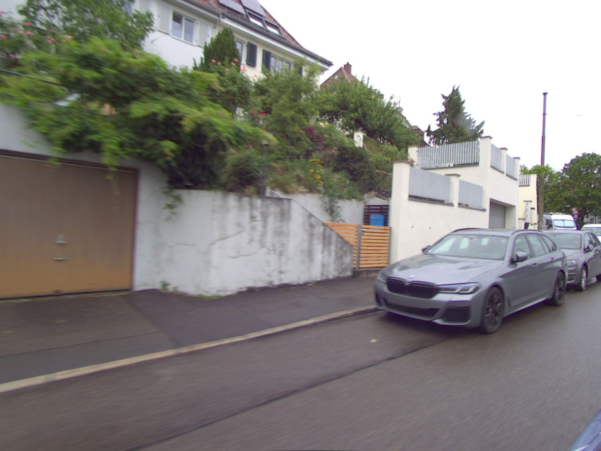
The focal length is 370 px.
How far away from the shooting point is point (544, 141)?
86.5 feet

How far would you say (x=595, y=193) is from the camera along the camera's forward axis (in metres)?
58.6

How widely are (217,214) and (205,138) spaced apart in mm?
1375

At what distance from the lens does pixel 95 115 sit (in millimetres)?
6226

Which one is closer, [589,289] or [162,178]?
[162,178]

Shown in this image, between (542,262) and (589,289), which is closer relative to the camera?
(542,262)

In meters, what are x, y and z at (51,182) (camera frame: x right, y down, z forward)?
(-4.26, -0.71, 6.56)

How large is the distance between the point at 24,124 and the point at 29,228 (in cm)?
163

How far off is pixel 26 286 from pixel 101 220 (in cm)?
153

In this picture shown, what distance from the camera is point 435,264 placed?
5759 millimetres

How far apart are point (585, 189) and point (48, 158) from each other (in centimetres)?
6991

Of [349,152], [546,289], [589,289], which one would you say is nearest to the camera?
[546,289]

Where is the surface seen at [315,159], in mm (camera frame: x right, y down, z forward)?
(544, -2216, 13018)

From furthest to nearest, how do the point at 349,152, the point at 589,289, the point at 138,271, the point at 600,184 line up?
the point at 600,184 → the point at 349,152 → the point at 589,289 → the point at 138,271

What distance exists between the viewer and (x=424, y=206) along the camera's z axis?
10985mm

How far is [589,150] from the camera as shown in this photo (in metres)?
59.2

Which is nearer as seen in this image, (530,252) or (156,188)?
(530,252)

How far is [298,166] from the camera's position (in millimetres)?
10432

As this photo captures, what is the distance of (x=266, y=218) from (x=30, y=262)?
13.4ft

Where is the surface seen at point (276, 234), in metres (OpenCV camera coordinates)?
(-0.51, 0.18, 7.94)

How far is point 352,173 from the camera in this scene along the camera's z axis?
11906 millimetres

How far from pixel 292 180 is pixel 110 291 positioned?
479 cm

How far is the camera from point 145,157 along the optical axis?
7027 mm
